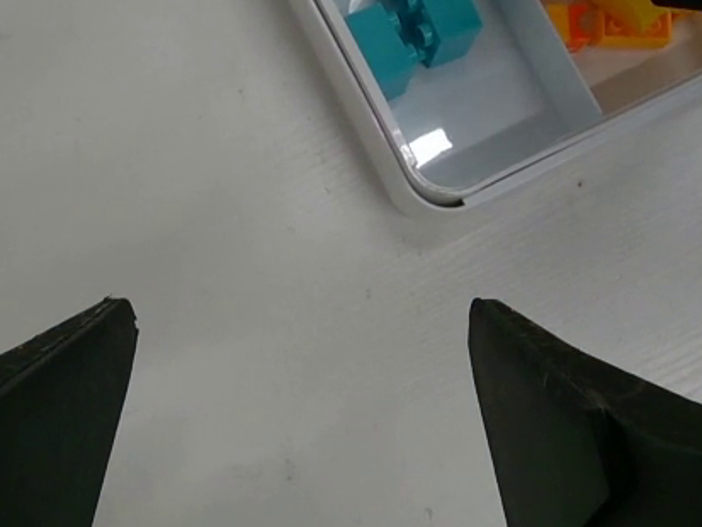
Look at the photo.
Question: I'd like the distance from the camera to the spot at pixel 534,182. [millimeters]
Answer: It's about 309 millimeters away.

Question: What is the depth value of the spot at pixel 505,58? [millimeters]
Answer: Estimated at 303 millimeters.

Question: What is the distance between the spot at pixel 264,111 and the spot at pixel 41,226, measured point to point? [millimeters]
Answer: 114 millimeters

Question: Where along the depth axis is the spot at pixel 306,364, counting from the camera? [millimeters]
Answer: Around 298 millimeters.

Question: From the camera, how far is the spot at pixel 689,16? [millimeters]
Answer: The camera is 307 millimeters from the spot at pixel 689,16.

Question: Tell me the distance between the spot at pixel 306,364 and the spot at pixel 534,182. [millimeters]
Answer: ~133 millimeters

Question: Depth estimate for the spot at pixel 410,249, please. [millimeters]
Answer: Somewhere near 304 millimeters.

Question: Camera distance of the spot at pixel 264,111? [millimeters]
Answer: I'd estimate 304 millimeters.

